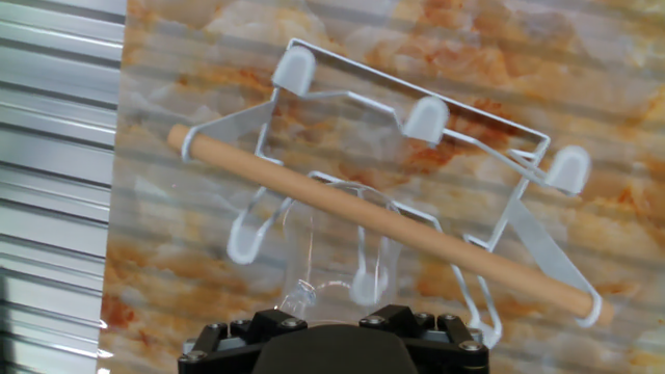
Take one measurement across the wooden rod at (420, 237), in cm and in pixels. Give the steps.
Actual size ~ 22.6 cm
Endpoints: (191, 143), (591, 307)
Size in the image = sqrt((591 - 191)**2 + (307 - 143)**2) = 432 px
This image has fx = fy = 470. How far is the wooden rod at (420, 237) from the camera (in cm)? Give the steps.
Depth = focal length * actual size / size in the image = 470 * 22.6 / 432 = 24.6 cm
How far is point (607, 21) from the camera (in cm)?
38.0
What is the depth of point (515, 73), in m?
0.399
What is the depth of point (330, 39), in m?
0.407
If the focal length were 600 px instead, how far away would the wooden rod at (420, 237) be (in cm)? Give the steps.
Depth = focal length * actual size / size in the image = 600 * 22.6 / 432 = 31.4 cm
